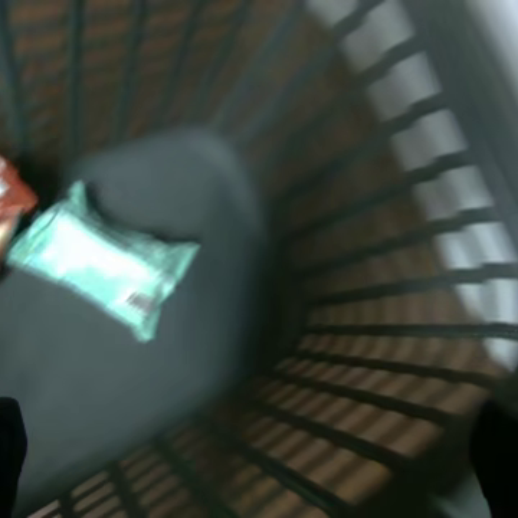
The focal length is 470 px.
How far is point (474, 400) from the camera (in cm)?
24.5
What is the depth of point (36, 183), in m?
0.375
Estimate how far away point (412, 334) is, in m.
0.318
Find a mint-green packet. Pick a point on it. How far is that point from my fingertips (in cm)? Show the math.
Where the fingertips would meet: pixel (240, 425), depth ≈ 9.5 cm
Mint-green packet: pixel (108, 261), depth ≈ 35.5 cm
Ahead = object depth - fingertip depth = 35.5 - 9.5 = 26.0 cm
Right of the fingertips ≈ -10.3 cm
Down from the fingertips ≈ -3.3 cm
Distance = sqrt(ahead^2 + right^2 + down^2) = sqrt(26.0^2 + (-10.3)^2 + (-3.3)^2) = 28.2 cm
